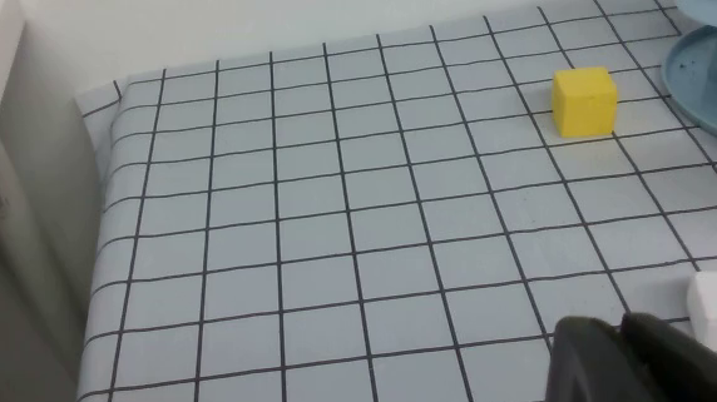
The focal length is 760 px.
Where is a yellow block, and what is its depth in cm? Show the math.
Pixel: (584, 102)
Edges: (585, 68), (585, 138)
Size in pixels = 138 − 68 = 70 px
Physical size ≈ 5.3 cm
Depth = focal length × physical size ÷ size in pixels = 760 × 5.3 ÷ 70 = 57.5 cm
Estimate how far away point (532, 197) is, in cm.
53.5
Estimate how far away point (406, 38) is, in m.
0.726
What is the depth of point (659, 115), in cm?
58.8
